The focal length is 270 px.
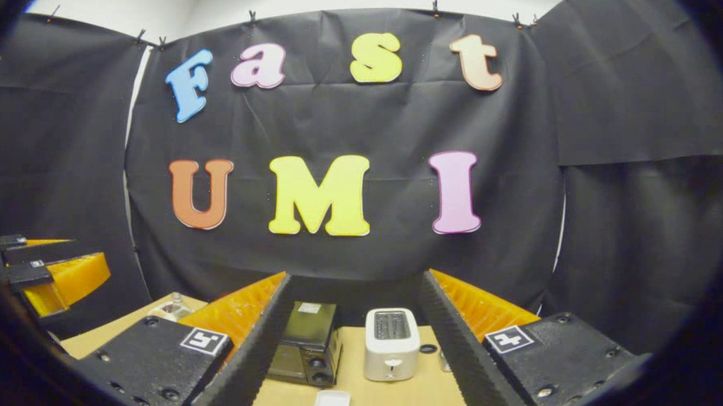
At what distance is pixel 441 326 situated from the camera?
105 mm

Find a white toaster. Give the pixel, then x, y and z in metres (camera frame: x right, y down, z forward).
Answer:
(391, 343), at (0.072, 0.368, 0.505)

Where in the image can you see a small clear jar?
[175, 306]

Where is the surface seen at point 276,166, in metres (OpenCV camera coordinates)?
(-0.298, -0.141, 0.851)

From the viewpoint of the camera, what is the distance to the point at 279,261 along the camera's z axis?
0.867m

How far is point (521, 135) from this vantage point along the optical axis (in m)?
0.780

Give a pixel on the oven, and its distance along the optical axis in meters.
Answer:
[305,355], 0.430 meters

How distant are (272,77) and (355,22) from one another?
0.427m

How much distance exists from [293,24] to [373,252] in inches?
41.93

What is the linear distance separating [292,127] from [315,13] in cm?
59.8

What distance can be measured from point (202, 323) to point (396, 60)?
977 mm

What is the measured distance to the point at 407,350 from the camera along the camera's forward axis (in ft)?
1.568

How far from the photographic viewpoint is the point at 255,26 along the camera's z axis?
792 mm

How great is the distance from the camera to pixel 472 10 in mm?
768

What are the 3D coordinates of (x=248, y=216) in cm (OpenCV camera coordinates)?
(-40.0, 6.1, 85.3)

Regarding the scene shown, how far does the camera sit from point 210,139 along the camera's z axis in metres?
0.833

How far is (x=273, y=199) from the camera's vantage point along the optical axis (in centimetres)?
85.5
